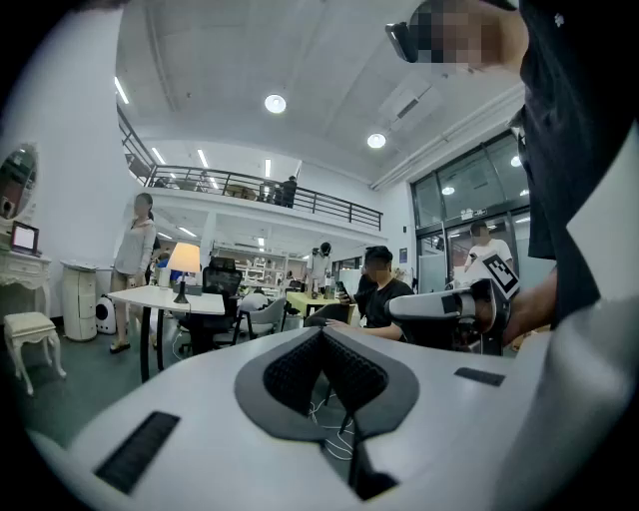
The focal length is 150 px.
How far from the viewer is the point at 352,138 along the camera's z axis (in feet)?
12.93

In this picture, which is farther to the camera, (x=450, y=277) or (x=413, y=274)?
(x=413, y=274)

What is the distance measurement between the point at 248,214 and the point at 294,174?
99.08 inches

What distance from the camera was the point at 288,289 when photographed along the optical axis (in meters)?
3.82

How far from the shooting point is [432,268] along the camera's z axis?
3.59 metres

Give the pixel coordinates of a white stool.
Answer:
(30, 326)

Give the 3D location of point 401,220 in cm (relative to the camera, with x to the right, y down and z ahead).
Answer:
(256.0, -117.2, 438.2)

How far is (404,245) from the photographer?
420.9cm

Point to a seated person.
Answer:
(377, 298)

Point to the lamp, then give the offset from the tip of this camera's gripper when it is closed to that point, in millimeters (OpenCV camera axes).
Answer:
(184, 262), offset (-789, -20, 585)

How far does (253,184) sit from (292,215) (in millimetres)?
1540

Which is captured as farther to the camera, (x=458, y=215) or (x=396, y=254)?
(x=396, y=254)

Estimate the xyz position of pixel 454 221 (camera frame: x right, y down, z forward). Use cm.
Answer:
(339.9, -91.7, 305.4)

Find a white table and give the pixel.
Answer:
(165, 296)

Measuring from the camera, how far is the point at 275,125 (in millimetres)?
3553

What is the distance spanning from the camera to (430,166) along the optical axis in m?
3.43

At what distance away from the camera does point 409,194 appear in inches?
169.44

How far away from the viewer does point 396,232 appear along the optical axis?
4.53 meters

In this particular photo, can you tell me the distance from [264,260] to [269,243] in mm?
1279

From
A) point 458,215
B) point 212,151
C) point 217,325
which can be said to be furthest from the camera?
point 212,151

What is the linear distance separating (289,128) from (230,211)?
9.996ft
